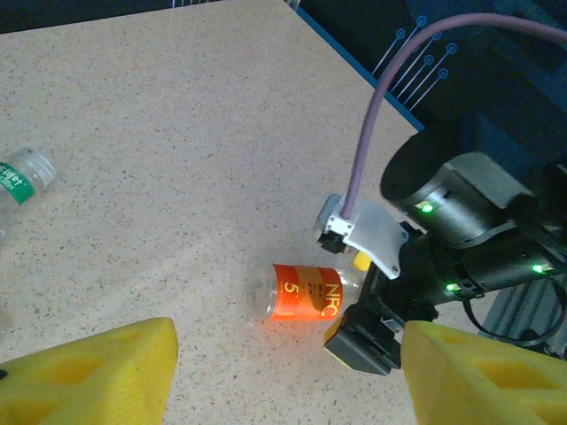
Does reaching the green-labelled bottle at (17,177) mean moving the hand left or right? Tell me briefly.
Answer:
Left.
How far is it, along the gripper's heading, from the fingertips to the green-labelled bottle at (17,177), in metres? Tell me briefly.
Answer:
About 0.223m along the axis.
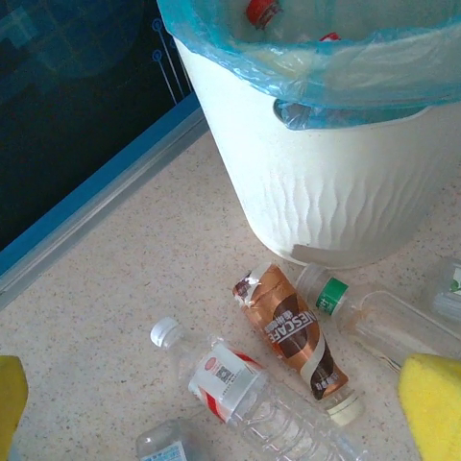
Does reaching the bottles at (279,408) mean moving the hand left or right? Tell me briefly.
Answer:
Right.
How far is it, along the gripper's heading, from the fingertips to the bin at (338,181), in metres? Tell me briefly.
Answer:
About 0.187m along the axis.
